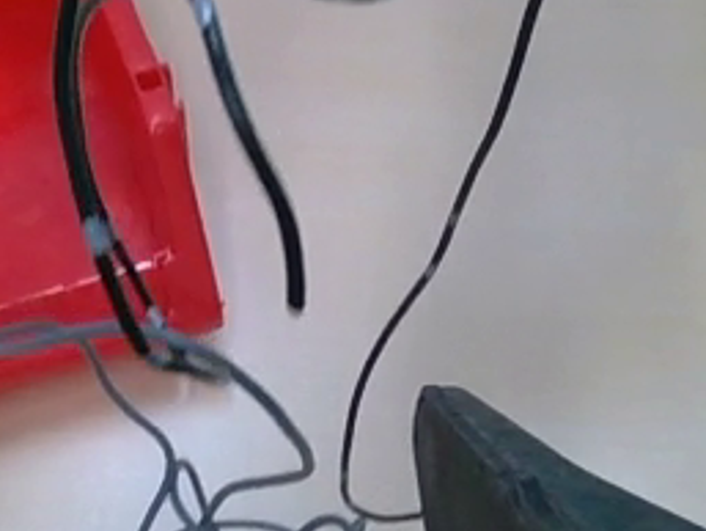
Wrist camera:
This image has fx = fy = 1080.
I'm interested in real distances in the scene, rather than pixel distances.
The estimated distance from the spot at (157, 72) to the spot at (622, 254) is 0.17 m.
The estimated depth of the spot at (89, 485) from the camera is 0.33 m.
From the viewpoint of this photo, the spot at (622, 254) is 0.38 m away.
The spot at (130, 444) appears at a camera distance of 0.33 m.
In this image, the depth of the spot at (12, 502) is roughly 0.32 m.
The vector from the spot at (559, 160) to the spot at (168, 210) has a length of 0.16 m.
